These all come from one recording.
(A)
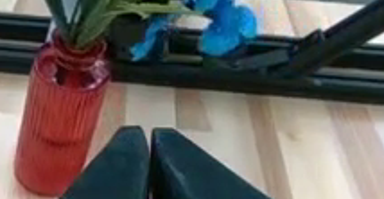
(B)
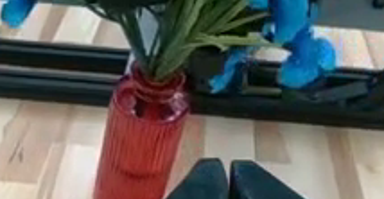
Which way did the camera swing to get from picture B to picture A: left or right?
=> right
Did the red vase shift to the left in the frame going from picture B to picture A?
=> yes
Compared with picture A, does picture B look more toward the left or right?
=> left
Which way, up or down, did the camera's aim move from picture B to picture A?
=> down
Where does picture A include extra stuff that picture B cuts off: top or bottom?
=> bottom
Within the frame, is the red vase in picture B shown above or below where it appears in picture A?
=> below
